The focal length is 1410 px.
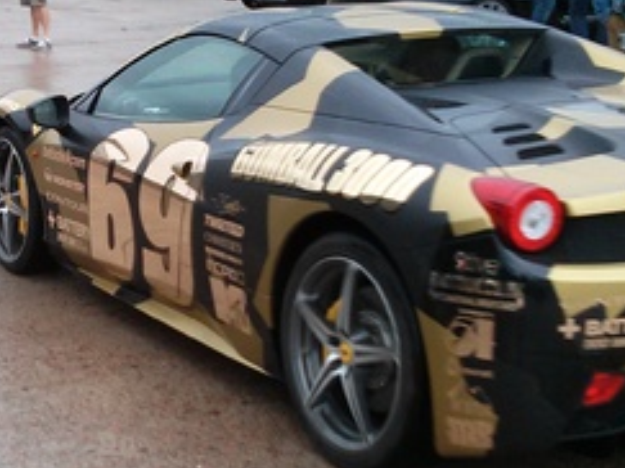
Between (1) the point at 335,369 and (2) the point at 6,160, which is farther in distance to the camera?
(2) the point at 6,160

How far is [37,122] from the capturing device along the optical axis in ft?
18.3

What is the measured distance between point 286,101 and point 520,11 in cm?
1065

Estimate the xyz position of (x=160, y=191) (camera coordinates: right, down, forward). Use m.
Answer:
(-0.53, -0.15, 4.93)

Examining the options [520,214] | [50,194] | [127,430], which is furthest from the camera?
[50,194]

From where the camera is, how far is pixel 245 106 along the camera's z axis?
190 inches

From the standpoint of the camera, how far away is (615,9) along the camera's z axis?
33.0 feet

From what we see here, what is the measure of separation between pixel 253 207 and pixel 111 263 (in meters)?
1.07

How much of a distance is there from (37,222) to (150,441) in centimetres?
182

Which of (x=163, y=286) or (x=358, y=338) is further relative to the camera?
(x=163, y=286)

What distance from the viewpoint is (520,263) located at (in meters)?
3.68

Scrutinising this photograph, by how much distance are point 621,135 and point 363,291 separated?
0.88 metres

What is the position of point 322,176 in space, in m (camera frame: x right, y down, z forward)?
(0.03, -0.17, 4.20)

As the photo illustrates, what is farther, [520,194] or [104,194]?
[104,194]

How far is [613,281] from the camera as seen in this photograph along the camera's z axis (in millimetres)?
3682

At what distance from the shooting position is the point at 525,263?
3684 mm

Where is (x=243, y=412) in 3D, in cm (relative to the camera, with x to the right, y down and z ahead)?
(-23, 59, 472)

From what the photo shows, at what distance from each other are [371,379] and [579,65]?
1644 millimetres

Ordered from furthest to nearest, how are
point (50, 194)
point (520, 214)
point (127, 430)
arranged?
point (50, 194) > point (127, 430) > point (520, 214)

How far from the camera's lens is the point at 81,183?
5470 mm

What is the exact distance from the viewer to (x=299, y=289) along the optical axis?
4.30m

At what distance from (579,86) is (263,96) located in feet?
3.63

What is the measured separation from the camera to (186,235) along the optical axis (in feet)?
15.8
